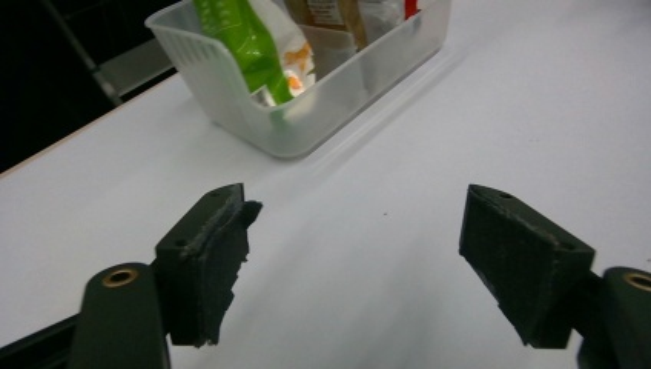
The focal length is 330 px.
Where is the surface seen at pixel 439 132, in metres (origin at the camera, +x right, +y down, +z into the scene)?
(0.082, -0.037, 0.240)

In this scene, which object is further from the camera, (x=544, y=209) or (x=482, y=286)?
(x=544, y=209)

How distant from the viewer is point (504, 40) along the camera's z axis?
313mm

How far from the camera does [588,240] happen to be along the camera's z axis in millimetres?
165

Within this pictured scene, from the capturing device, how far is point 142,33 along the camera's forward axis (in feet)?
5.24

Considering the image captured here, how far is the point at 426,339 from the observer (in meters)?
0.15

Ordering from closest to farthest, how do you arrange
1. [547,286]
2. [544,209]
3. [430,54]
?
[547,286] → [544,209] → [430,54]

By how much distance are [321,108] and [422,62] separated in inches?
5.45

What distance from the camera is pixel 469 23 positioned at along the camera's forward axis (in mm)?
351

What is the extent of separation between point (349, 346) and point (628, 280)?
0.12 metres

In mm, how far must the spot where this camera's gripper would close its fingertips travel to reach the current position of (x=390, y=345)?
77

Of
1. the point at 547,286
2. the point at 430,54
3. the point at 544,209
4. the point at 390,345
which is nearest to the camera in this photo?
the point at 547,286

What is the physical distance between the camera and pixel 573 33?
0.30 m

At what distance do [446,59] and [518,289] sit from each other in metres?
0.28

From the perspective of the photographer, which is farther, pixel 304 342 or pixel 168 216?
pixel 168 216

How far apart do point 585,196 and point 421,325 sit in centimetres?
12.0

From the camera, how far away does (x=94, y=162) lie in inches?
11.76

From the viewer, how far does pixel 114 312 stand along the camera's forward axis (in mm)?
56

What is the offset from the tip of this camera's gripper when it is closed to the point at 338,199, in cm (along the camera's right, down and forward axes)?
(-0.1, 0.2, 10.1)

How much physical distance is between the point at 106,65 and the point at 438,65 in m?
1.61

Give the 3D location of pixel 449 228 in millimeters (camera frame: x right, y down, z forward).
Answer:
(69, 24, 185)

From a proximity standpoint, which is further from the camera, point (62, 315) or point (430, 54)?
point (430, 54)

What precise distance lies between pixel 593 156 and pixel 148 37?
189.4 centimetres

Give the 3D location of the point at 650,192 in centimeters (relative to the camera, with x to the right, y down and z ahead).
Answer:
(17.4, 0.4, 17.7)

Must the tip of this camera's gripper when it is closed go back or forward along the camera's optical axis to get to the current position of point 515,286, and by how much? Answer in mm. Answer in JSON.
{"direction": "back", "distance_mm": 35}

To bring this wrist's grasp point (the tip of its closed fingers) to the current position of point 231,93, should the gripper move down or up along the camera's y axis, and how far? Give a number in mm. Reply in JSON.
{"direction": "up", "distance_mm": 68}

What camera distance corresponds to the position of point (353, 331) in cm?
15.7
